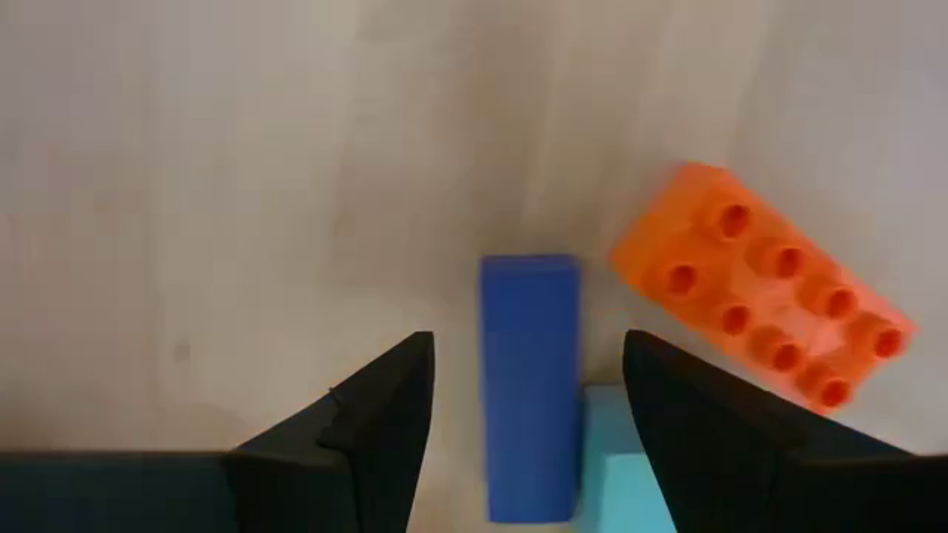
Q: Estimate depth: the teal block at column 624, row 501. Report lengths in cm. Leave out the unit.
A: 12.2
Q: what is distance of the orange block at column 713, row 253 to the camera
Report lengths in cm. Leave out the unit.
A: 11.4
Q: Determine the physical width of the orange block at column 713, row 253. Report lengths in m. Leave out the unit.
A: 0.032
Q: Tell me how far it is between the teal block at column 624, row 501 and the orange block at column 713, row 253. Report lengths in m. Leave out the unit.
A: 0.066
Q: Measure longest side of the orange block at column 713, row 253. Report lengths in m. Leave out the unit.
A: 0.068
